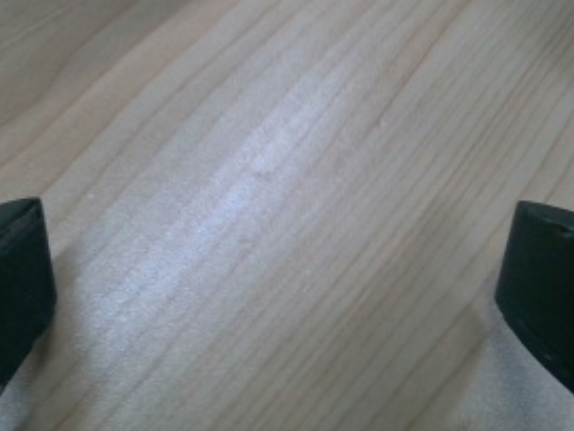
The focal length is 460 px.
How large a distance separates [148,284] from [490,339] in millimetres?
77

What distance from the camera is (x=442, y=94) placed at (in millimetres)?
135

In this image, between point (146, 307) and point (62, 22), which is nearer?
point (146, 307)

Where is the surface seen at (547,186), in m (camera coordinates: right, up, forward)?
(0.068, 0.007, 0.127)

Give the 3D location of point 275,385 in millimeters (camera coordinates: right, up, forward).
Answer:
(-3, -35, 94)

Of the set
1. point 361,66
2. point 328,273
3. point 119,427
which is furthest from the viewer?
point 361,66

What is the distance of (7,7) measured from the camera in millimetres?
124

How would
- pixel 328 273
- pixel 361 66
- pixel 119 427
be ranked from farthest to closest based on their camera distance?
pixel 361 66 > pixel 328 273 > pixel 119 427

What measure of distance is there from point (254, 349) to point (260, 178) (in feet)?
0.136

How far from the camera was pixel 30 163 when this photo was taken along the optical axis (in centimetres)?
10.5

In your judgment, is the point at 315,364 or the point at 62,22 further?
the point at 62,22

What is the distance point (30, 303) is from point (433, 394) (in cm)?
8.2

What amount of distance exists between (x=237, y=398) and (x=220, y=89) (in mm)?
78

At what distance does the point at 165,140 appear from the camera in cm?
11.4

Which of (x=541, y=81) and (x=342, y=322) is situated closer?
(x=342, y=322)

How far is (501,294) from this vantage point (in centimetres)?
9.6

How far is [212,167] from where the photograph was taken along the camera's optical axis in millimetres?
113

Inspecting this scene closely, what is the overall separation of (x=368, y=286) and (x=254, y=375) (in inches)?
1.29

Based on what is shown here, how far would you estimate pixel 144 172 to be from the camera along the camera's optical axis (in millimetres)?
109

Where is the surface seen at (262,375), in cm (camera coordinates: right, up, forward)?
(-0.5, -3.3, 9.4)

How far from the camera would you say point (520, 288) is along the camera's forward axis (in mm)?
87

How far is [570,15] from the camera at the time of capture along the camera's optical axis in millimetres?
156

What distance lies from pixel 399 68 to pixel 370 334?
7.8 centimetres
